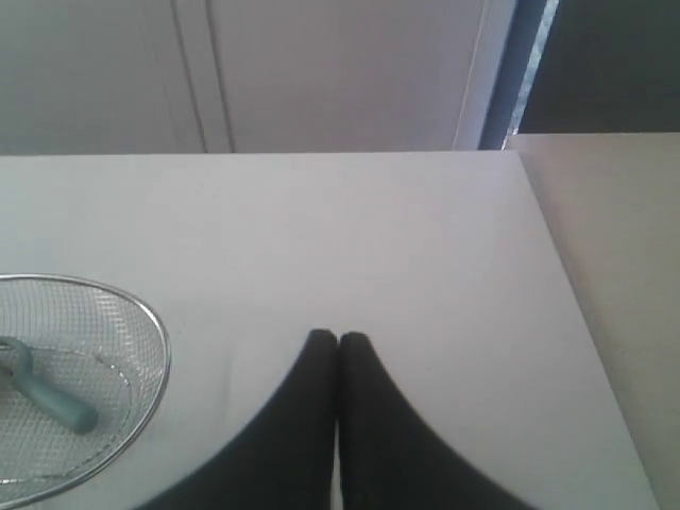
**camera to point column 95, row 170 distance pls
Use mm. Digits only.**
736

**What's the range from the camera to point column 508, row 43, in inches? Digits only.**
32.1

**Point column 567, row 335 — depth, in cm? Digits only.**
53.1

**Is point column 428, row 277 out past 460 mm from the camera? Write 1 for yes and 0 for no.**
1

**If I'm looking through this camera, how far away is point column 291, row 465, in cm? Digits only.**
6.8

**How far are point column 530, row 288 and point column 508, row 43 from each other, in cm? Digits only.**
43.1

